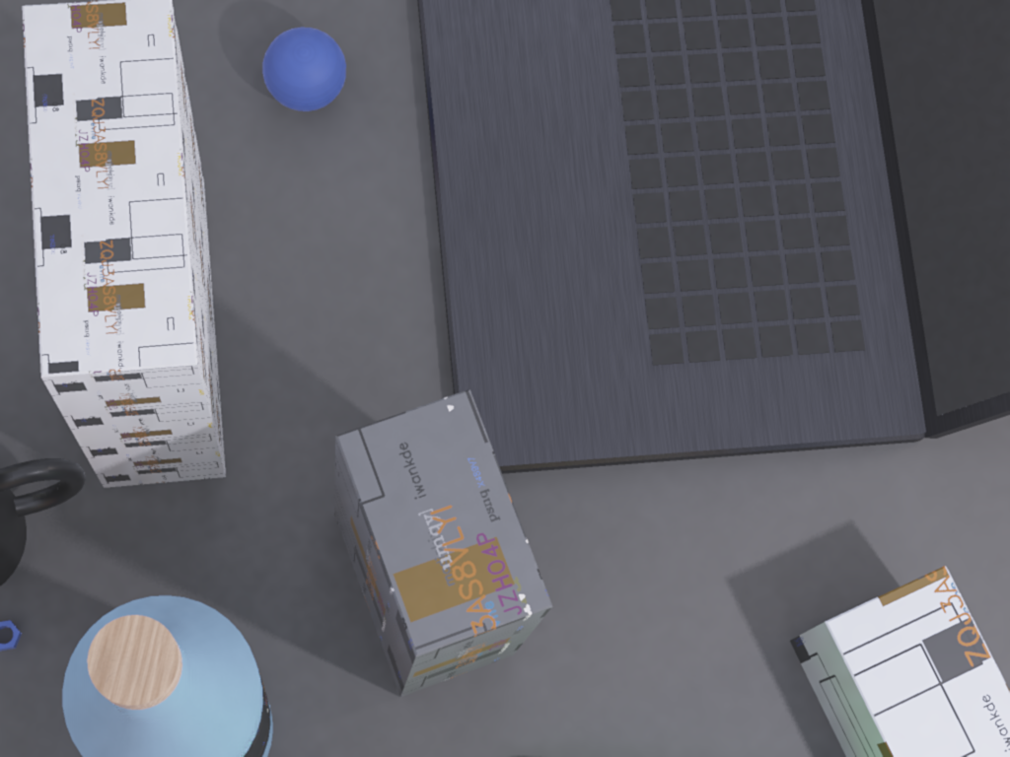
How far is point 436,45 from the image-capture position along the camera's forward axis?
3.373ft

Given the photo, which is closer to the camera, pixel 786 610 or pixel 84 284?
pixel 84 284

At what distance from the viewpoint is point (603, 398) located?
988mm

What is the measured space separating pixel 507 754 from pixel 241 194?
12.43 inches

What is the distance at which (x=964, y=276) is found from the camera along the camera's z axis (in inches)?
38.63

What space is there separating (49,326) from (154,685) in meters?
0.176

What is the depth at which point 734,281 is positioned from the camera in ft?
3.310

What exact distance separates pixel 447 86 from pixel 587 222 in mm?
103

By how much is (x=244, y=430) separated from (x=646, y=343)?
0.208 meters

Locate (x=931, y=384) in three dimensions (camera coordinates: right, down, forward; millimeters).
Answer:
(217, 3, 997)

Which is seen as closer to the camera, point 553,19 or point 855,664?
point 855,664

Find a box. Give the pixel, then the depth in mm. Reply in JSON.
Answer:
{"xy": [121, 240], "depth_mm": 771}

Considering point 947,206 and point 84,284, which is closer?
point 84,284

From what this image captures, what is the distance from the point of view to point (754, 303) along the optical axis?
3.306 ft

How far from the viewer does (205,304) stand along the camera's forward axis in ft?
2.942

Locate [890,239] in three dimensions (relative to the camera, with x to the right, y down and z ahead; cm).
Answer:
(20.1, -7.3, 102.3)

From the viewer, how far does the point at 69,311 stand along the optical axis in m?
0.762

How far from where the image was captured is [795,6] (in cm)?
105.1
